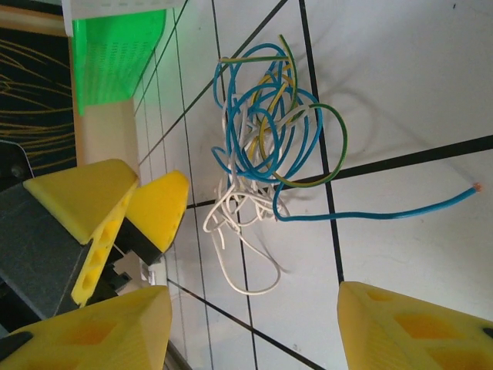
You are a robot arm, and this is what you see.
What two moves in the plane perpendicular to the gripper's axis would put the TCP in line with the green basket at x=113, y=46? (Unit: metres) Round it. Go 0.16 m left and 0.06 m up.
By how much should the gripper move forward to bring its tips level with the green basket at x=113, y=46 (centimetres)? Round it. Around 33 cm to go.
